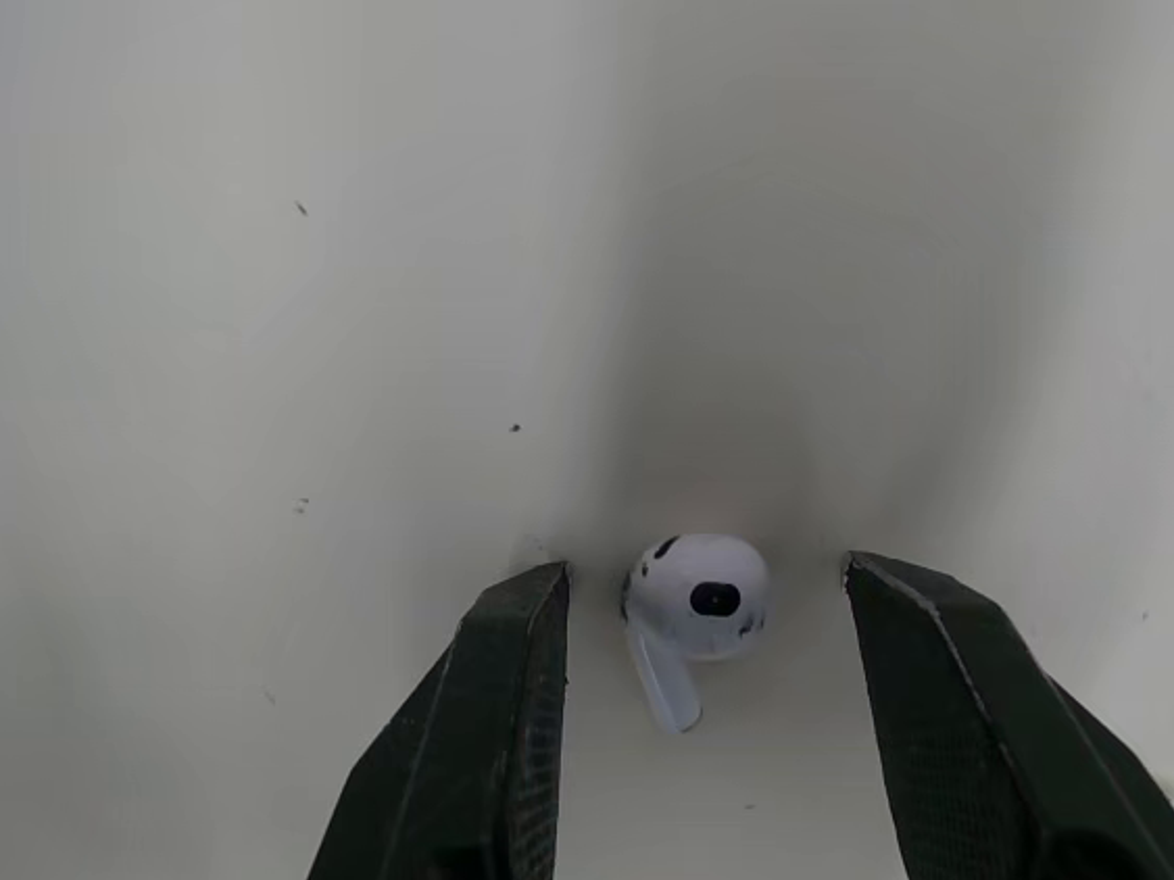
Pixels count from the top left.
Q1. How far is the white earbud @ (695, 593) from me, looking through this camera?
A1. 9.8 centimetres

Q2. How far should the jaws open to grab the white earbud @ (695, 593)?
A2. 1.6 centimetres

